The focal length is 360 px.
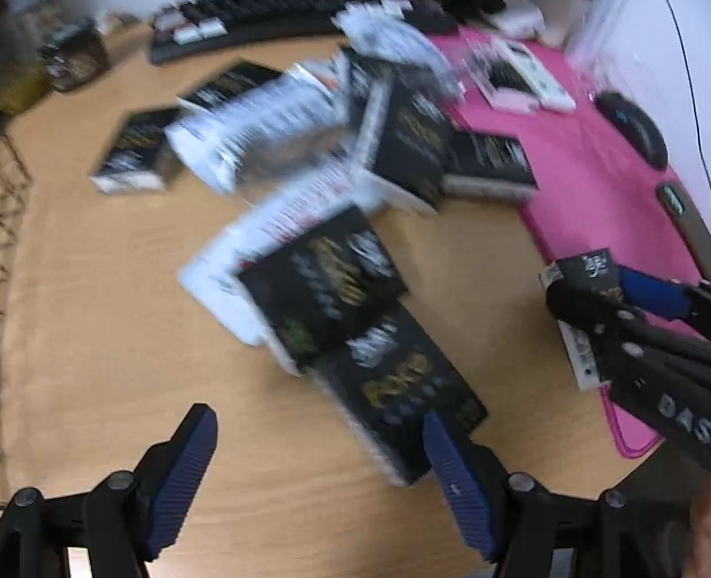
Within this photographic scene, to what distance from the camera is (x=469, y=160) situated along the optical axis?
189mm

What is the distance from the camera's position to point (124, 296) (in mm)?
154

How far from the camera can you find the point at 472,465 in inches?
3.16

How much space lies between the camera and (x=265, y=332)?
5.23 inches

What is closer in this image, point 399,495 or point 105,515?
point 105,515

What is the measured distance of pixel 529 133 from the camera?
0.247 metres

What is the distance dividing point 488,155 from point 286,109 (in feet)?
0.398

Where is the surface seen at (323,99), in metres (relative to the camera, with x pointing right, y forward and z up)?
(-0.018, 0.201, 0.120)

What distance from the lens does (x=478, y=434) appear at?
0.148 metres

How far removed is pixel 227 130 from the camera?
168mm

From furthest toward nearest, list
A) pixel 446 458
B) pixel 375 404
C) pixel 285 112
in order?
pixel 285 112 → pixel 375 404 → pixel 446 458

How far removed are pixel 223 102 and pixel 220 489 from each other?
0.216 metres

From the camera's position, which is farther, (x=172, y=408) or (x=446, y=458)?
(x=172, y=408)

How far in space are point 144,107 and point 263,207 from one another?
0.165 m

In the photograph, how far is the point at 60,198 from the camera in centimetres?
17.5

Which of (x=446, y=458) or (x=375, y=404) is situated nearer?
(x=446, y=458)

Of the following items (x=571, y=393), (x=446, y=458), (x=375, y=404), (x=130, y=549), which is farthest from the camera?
(x=571, y=393)

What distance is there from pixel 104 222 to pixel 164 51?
19.1 cm

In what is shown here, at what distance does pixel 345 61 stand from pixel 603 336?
195 mm

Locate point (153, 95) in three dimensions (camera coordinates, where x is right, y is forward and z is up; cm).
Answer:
(-15.8, 22.5, 16.3)

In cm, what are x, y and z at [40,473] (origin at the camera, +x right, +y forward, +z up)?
(-15.8, 10.7, -9.1)

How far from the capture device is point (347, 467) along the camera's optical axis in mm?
136

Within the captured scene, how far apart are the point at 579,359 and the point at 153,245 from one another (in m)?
0.228
